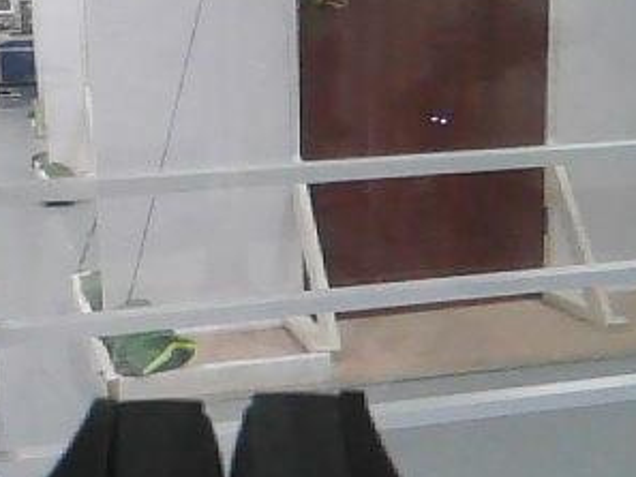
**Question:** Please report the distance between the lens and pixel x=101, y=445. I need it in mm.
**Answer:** approx. 102 millimeters

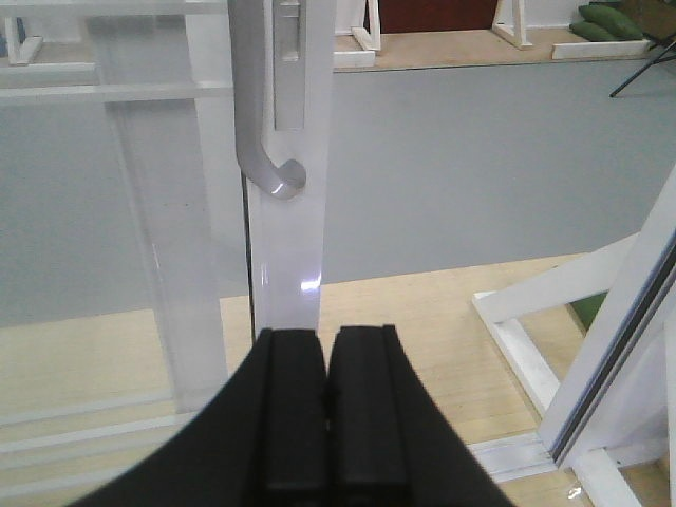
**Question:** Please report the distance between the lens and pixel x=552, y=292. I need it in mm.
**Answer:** approx. 1083 millimeters

